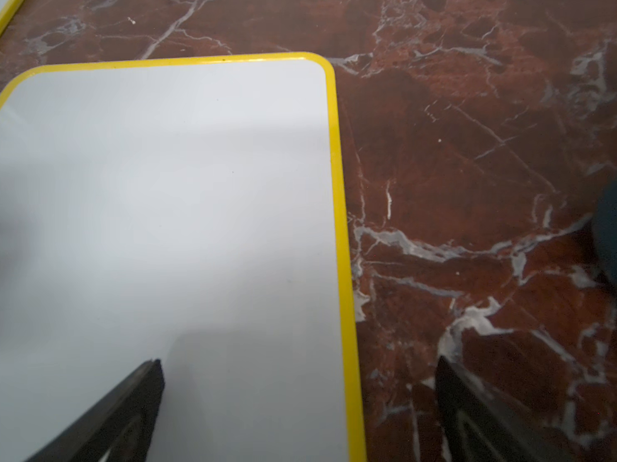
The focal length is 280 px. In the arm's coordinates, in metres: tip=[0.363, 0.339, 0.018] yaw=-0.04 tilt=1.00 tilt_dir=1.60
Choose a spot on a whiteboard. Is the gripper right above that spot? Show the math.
Whiteboard: pixel (133, 228)
Spot straight below the gripper: (300, 375)
Error right in the picture ≈ -0.079 m
Error up in the picture ≈ 0.058 m
Picture right, in the arm's axes = (cos(yaw), sin(yaw)) = (cos(-0.04), sin(-0.04)) = (0.999, -0.040)
Picture up, in the arm's axes = (-sin(yaw), cos(yaw)) = (0.040, 0.999)
Move = error right * picture right + error up * picture up = -0.079 * (0.999, -0.040) + 0.058 * (0.040, 0.999) = (-0.077, 0.061) m
New position = tip + move = (0.363, 0.339) + (-0.077, 0.061) = (0.286, 0.400) m
Distance to move = sqrt((-0.077)^2 + 0.061^2) = 0.098 m
Lined up (within 0.02 m)? 0.098 >= 0.02, so no
